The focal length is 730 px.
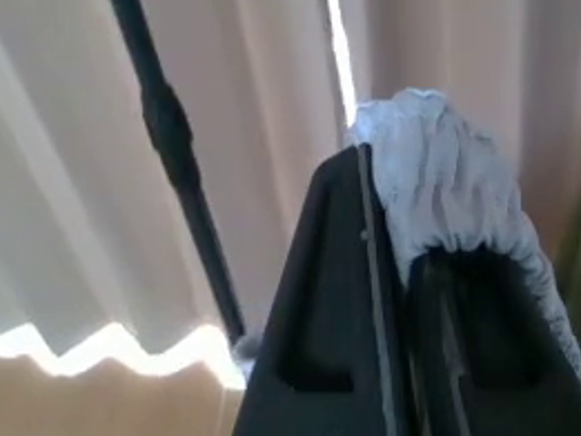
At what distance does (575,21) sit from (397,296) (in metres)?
0.75

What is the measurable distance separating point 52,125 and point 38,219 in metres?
0.30

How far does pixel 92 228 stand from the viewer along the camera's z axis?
3.572ft

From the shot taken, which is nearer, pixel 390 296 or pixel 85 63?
pixel 390 296

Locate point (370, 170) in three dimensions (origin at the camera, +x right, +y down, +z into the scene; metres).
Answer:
(0.012, -0.007, 0.106)

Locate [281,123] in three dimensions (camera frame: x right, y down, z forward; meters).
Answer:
(-0.010, -0.124, 0.940)

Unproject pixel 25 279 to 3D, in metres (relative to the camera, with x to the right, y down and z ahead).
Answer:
(-0.454, 0.103, 1.276)

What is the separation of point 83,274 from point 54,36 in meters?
0.54

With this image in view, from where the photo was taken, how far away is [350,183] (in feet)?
0.34

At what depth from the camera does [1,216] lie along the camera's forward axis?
1.17 m

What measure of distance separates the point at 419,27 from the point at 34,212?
713 millimetres

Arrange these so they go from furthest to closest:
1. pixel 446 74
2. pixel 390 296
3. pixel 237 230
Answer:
pixel 237 230, pixel 446 74, pixel 390 296

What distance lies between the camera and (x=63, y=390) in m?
1.41

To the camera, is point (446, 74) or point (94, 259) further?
point (94, 259)

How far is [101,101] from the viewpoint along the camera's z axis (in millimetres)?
941

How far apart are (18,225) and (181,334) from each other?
35.0cm

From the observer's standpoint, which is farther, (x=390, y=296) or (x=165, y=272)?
(x=165, y=272)

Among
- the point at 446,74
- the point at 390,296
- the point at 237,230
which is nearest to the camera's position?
the point at 390,296

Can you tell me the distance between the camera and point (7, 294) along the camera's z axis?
51.96 inches

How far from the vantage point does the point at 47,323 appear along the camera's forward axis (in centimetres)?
137.2

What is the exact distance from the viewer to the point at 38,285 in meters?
1.30

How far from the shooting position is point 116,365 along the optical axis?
1422 mm

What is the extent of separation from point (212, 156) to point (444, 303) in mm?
896
